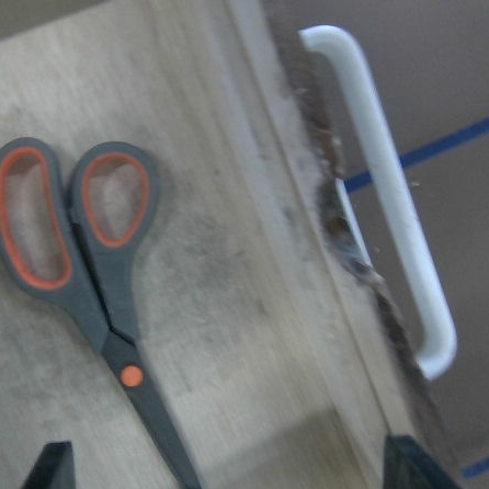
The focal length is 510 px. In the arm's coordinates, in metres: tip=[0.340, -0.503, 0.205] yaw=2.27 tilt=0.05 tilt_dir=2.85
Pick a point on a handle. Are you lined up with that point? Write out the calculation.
Handle: at (330, 41)
Spot straight below the gripper: (204, 365)
Offset right in the picture ≈ 0.055 m
Offset up in the picture ≈ 0.147 m
Picture right, in the arm's axes = (cos(yaw), sin(yaw)) = (cos(2.27), sin(2.27)) = (-0.644, 0.765)
Picture up, in the arm's axes = (-sin(yaw), cos(yaw)) = (-0.765, -0.644)
Move = offset right × picture right + offset up × picture up = 0.055 × (-0.644, 0.765) + 0.147 × (-0.765, -0.644) = (-0.148, -0.053) m
Target = tip + move = (0.340, -0.503) + (-0.148, -0.053) = (0.192, -0.556) m
Distance to move = √((-0.148)² + (-0.053)²) = 0.157 m
Lined up (within 0.02 m)? 0.157 ≥ 0.02, so no
